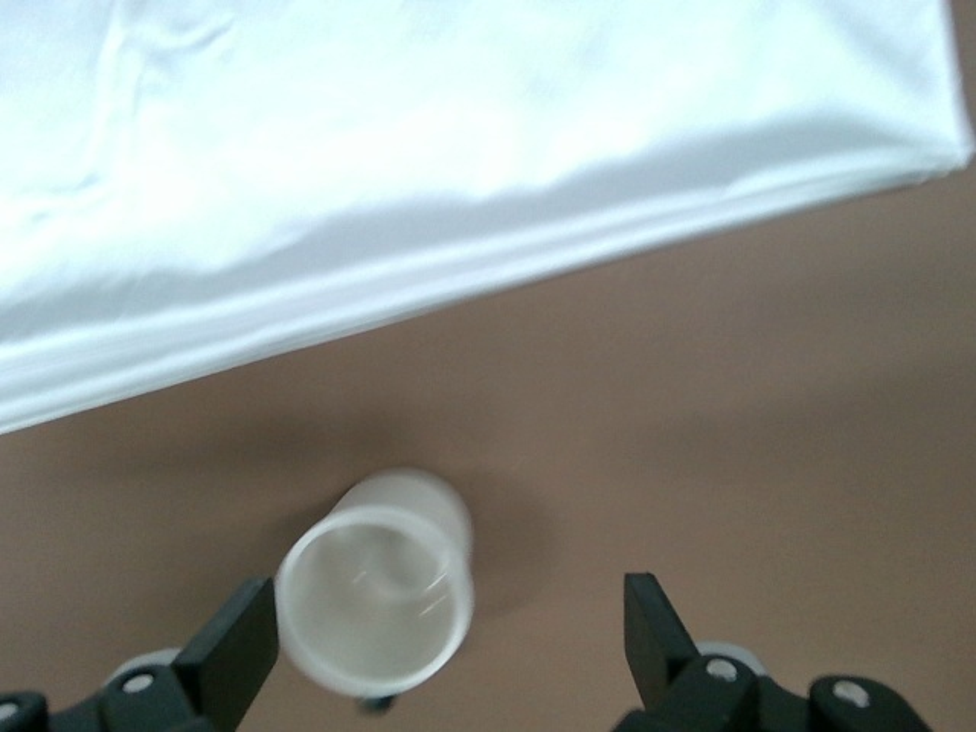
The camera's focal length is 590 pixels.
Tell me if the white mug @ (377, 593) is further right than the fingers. no
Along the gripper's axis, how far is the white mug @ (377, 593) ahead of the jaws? 18 cm
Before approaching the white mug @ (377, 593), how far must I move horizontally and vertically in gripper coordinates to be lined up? 6 cm left, 10 cm down
